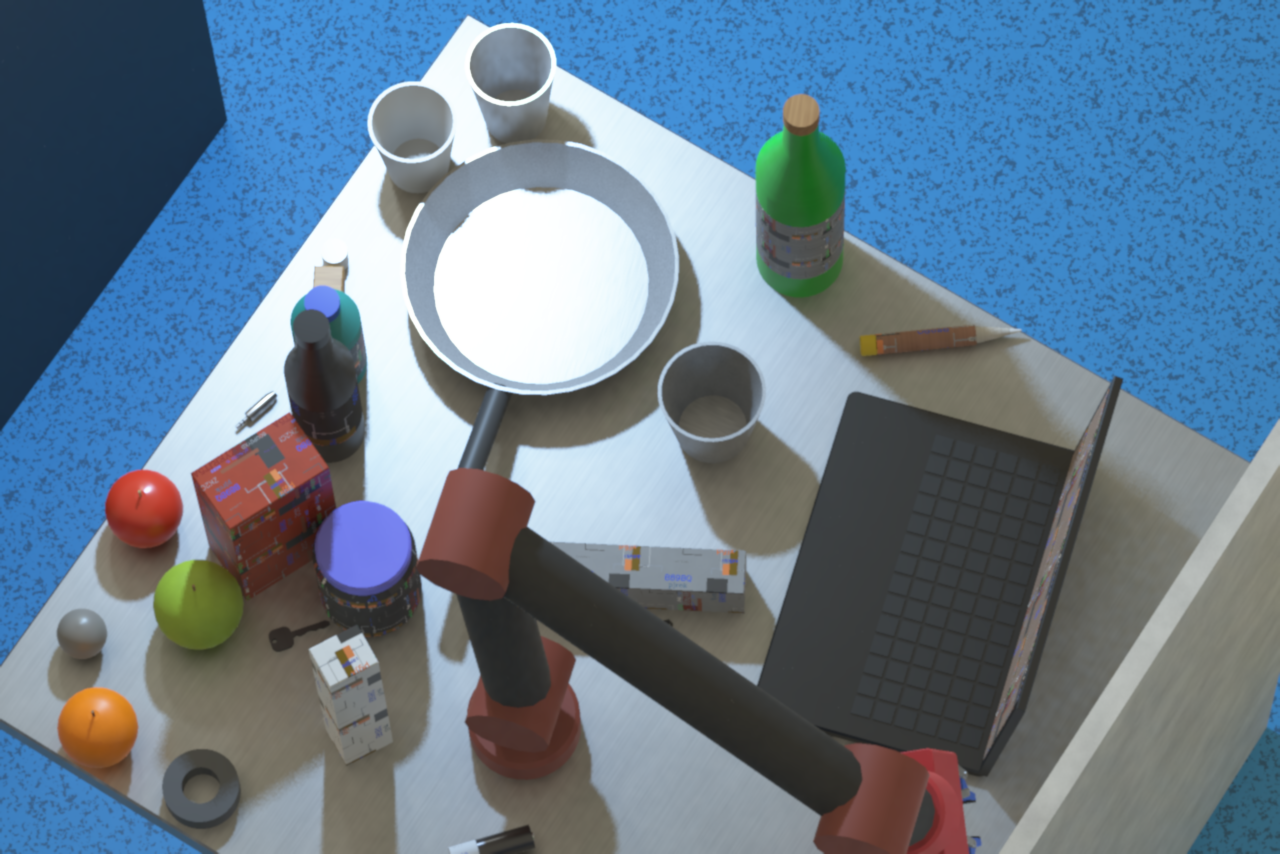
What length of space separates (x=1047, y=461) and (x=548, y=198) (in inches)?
19.61

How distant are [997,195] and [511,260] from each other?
83.9cm

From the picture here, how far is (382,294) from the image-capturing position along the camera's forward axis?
5125 millimetres

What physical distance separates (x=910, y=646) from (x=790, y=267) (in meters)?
0.346

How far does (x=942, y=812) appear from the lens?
184.44 inches

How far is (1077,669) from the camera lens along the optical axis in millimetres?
4982

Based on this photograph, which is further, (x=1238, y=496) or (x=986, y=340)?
(x=986, y=340)

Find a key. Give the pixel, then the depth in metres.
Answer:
(288, 635), 5.005 metres

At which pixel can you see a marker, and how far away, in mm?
[929, 339], 5080 mm

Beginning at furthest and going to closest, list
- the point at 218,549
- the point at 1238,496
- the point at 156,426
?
the point at 156,426 → the point at 218,549 → the point at 1238,496

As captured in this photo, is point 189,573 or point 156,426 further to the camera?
point 156,426

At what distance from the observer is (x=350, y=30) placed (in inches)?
232.53

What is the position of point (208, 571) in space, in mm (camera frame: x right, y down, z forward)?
(-363, 122, 4962)

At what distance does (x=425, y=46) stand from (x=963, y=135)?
0.545 meters

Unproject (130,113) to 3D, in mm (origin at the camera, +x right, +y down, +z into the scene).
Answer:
(-484, -298, 5605)

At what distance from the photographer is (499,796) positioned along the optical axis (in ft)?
16.242

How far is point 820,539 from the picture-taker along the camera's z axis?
5018mm

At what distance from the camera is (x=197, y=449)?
507.4cm

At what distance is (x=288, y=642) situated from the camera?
5002 mm
